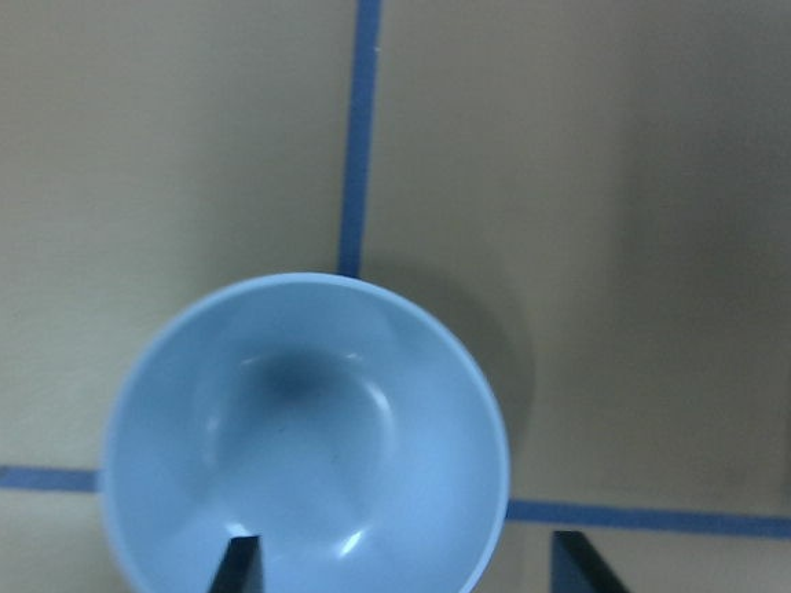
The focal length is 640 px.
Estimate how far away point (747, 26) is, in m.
0.262
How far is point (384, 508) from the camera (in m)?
0.258
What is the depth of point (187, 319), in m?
0.216
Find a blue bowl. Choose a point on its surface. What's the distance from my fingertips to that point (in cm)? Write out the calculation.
Where the fingertips would meet: pixel (403, 561), depth ≈ 16.0 cm
Blue bowl: pixel (303, 412), depth ≈ 26.1 cm
Ahead = object depth - fingertip depth = 26.1 - 16.0 = 10.1 cm
Right of the fingertips ≈ -3.3 cm
Down from the fingertips ≈ -2.5 cm
Distance = √(ahead² + right² + down²) = √(10.1² + (-3.3)² + (-2.5)²) = 10.9 cm
